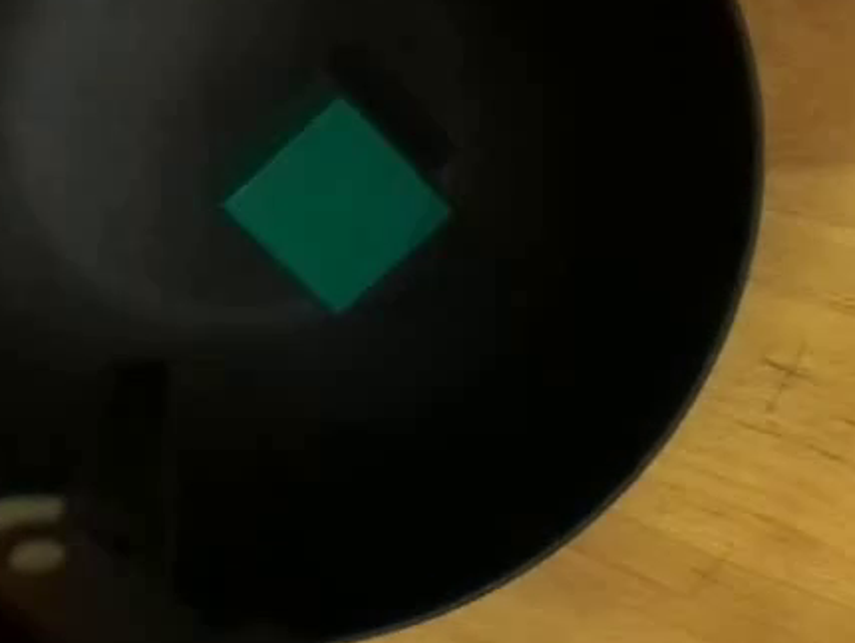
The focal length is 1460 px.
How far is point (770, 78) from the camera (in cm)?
30.8
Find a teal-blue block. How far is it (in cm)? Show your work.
Location: (337, 204)
Opposite edges: (283, 148), (394, 268)
Apparent span = √((394 - 283)² + (268 - 148)²) = 163 px
Actual span ≈ 3.2 cm
Depth = focal length × actual span / apparent span = 1460 × 3.2 / 163 = 28.7 cm
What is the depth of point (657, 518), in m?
0.34
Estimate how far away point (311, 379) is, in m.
0.31
